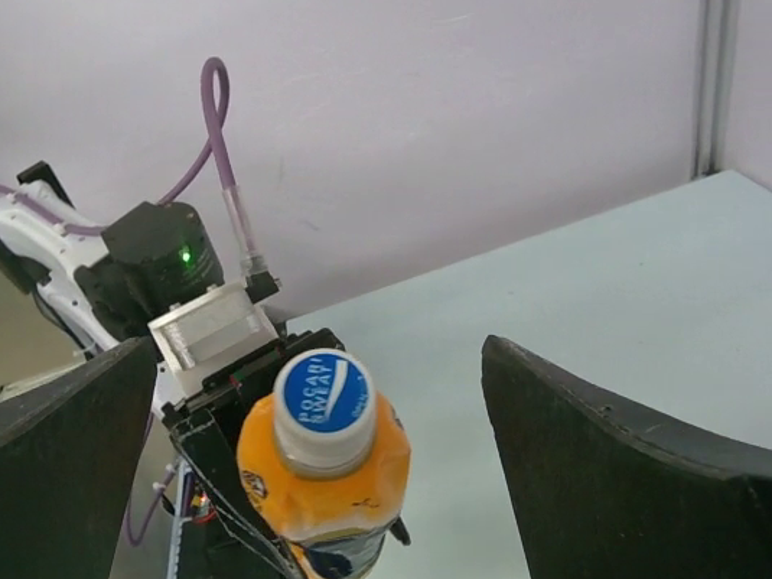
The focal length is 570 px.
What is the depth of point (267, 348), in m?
0.314
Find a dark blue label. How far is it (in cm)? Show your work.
Location: (325, 389)
Opposite edges: (291, 370), (359, 415)
Apparent size = √((359 − 291)² + (415 − 370)²) = 82 px
Physical size ≈ 2.5 cm
Depth = focal length × physical size ÷ apparent size = 570 × 2.5 ÷ 82 = 17.4 cm
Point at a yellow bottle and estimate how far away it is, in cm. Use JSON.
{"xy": [322, 445], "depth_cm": 16.8}
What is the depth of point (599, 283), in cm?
74.0
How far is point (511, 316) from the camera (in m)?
0.746
